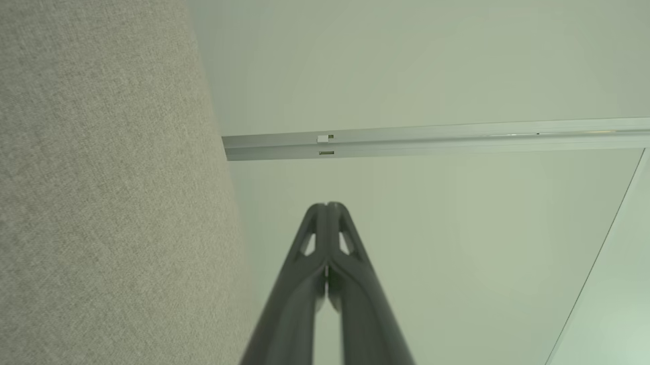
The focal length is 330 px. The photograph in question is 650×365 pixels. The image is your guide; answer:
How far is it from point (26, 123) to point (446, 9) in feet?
2.104

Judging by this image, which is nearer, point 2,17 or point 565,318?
point 2,17

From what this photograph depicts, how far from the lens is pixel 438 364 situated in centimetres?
110.2

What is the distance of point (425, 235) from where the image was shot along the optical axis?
0.853m

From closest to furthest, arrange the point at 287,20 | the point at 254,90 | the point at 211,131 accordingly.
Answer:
the point at 211,131 → the point at 287,20 → the point at 254,90

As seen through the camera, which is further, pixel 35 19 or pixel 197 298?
pixel 197 298

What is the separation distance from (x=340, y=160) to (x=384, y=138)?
11.3 centimetres

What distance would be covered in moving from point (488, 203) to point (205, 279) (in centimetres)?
69.9

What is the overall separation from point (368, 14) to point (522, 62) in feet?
1.013

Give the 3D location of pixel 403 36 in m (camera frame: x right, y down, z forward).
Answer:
(0.148, -0.275, 0.623)

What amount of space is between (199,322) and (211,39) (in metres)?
0.544

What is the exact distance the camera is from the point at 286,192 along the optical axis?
823 millimetres

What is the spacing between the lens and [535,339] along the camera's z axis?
3.298ft

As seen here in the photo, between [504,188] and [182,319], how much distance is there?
0.745m

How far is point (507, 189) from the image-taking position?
77.1 cm

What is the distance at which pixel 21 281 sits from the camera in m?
0.140

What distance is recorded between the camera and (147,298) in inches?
9.03

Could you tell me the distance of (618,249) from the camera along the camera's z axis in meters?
0.823

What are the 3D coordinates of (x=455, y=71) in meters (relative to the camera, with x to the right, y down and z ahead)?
(0.257, -0.218, 0.650)

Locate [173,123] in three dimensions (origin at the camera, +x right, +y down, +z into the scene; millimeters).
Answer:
(-130, -52, 280)

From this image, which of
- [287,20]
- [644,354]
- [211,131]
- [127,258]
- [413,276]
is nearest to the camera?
[127,258]

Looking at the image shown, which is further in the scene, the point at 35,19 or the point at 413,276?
the point at 413,276

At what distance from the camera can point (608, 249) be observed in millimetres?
826
